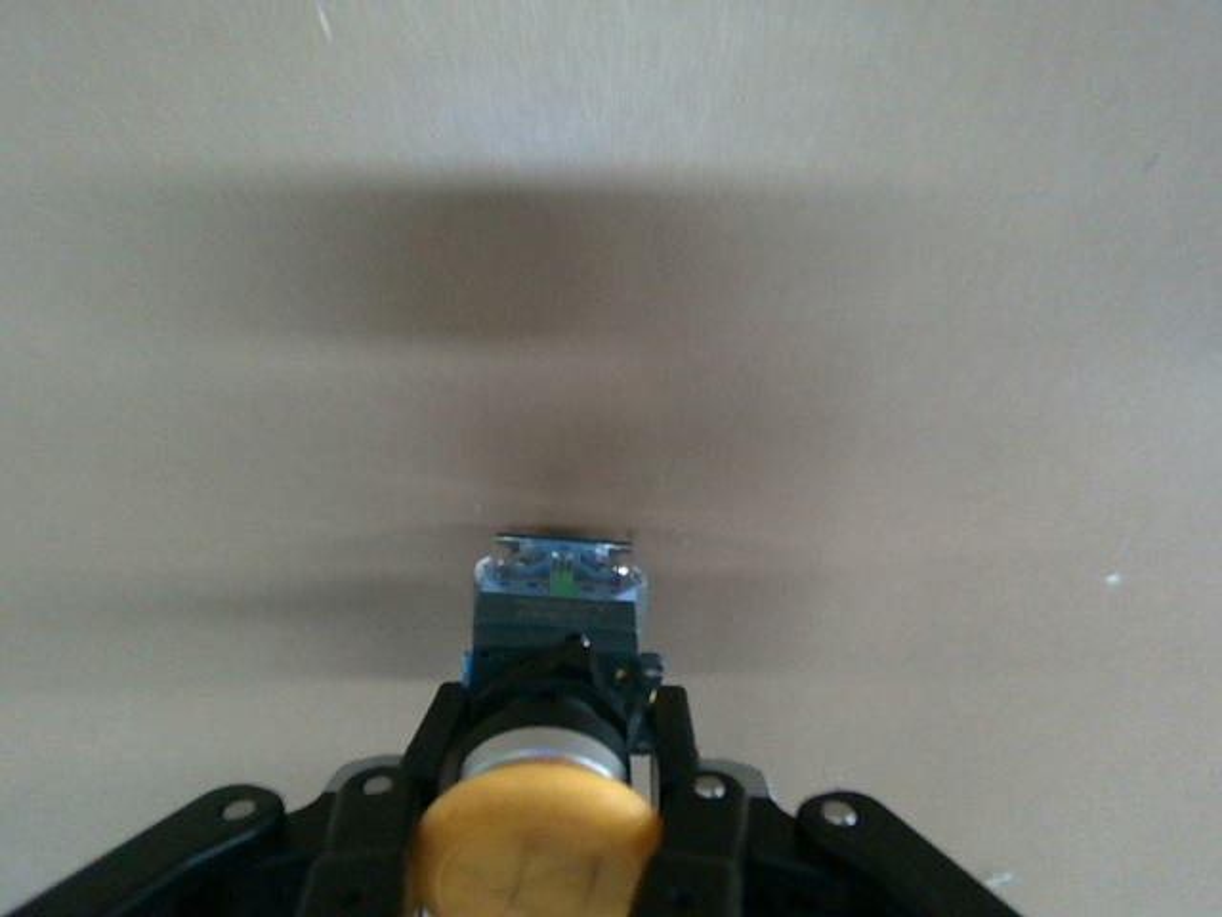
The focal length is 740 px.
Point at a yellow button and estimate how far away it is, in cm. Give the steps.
Position in the image: (531, 839)
Edge pixels: (415, 839), (657, 839)
Apparent size = 657 - 415 = 242 px
True size ≈ 3.5 cm
Depth = focal length · true size / apparent size = 740 · 3.5 / 242 = 10.7 cm
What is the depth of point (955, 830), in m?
0.23
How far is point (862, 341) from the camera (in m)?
0.17
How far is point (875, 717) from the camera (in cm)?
21.1
